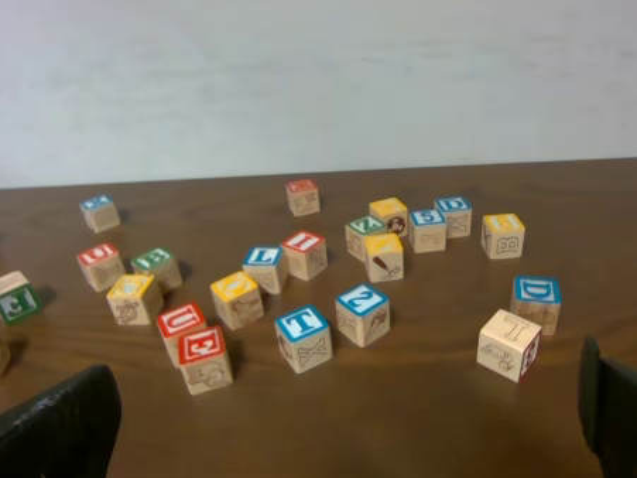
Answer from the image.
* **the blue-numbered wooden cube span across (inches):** 1.6
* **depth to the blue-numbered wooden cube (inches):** 12.9
